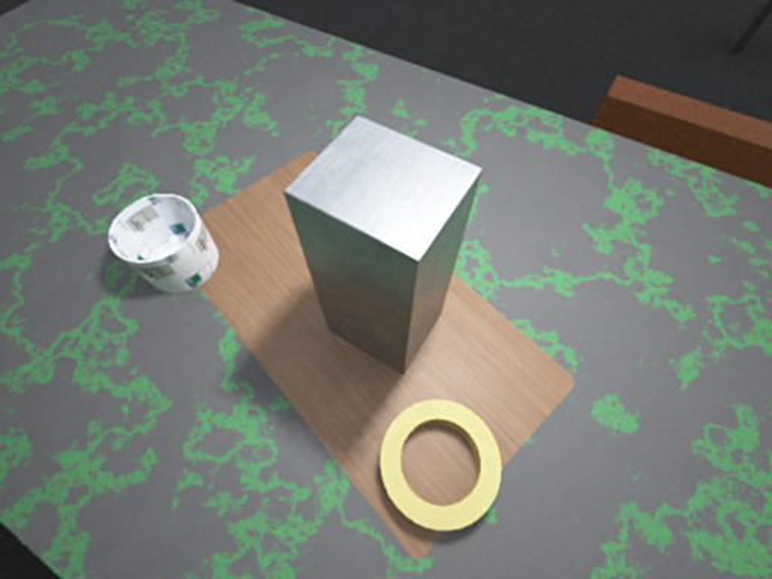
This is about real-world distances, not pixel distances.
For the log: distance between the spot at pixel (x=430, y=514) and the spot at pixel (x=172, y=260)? 0.365 m.
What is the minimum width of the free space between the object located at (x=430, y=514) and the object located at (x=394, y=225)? 0.037 m.
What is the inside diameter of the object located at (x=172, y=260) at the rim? 0.091 m.
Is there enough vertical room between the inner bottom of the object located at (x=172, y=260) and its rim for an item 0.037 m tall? Yes.
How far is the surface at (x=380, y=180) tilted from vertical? 90°.
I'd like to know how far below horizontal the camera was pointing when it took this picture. 61°.
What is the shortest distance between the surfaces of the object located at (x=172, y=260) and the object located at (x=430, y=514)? 0.287 m.
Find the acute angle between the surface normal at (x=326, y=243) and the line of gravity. 90°.
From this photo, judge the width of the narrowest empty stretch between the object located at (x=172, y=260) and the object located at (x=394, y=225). 0.166 m.
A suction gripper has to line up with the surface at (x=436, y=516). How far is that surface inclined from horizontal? 0°.
